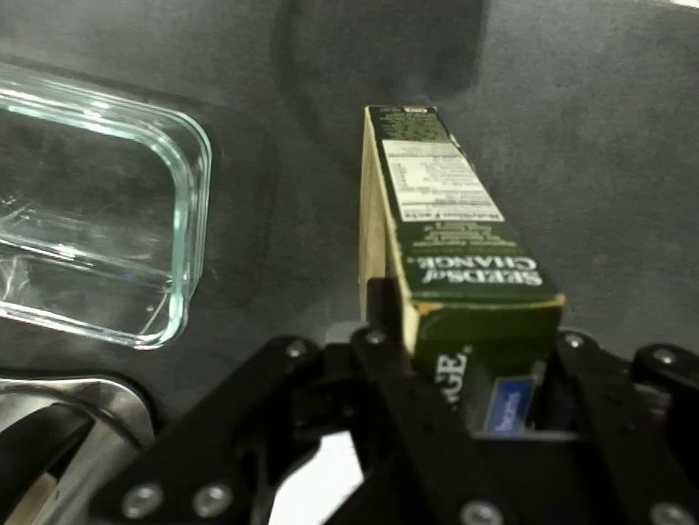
(1) What distance separates pixel 249,305 from the camera?
Solution: 34.5 centimeters
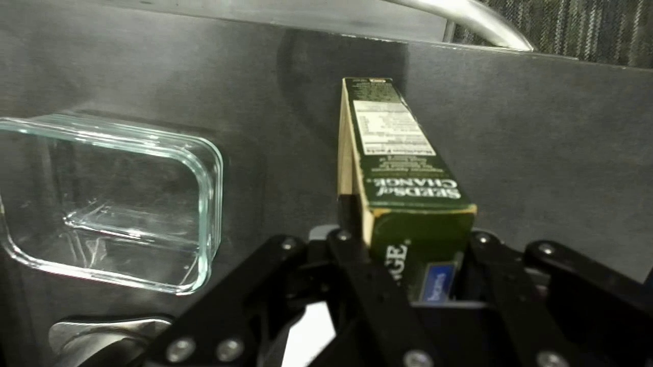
(2) What distance separates the cereal box seen at 402,178 from the camera?
Solution: 12.4 centimeters
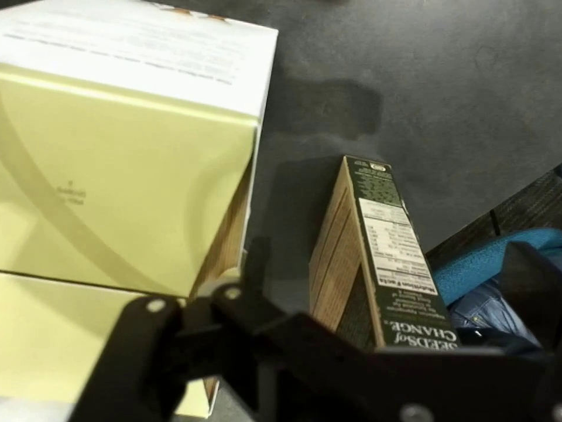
(3) What distance separates pixel 392,142 from the camera?
Solution: 29.3 centimeters
